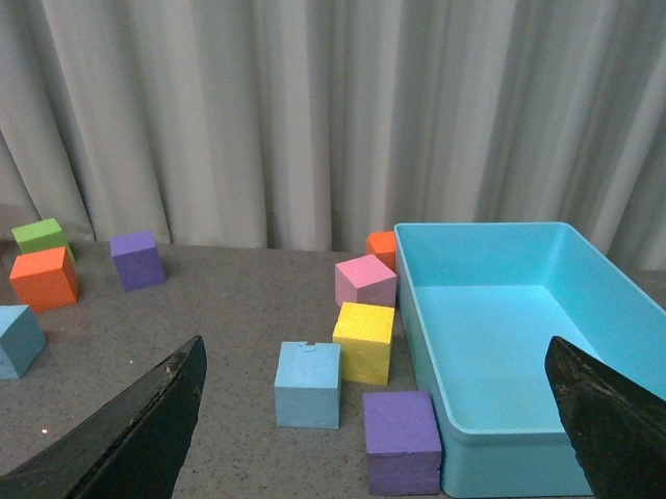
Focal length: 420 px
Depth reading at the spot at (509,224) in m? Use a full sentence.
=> Relative to the camera, the spot at (509,224) sits at a depth of 0.565 m.
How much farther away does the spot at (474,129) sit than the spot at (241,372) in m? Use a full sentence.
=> Relative to the camera, the spot at (474,129) is deeper than the spot at (241,372) by 0.124 m.
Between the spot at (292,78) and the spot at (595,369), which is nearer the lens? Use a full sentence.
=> Checking the spot at (595,369) against the spot at (292,78), the one with less depth is the spot at (595,369).
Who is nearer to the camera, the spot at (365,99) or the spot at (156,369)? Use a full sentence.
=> Of the two, the spot at (365,99) and the spot at (156,369), the one nearest the camera is the spot at (156,369).
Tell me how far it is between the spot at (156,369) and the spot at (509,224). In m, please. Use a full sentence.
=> The 3D distance between the spot at (156,369) and the spot at (509,224) comes to 0.558 m.
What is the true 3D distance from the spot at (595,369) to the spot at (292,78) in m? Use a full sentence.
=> From the spot at (595,369) to the spot at (292,78) it is 0.558 m.
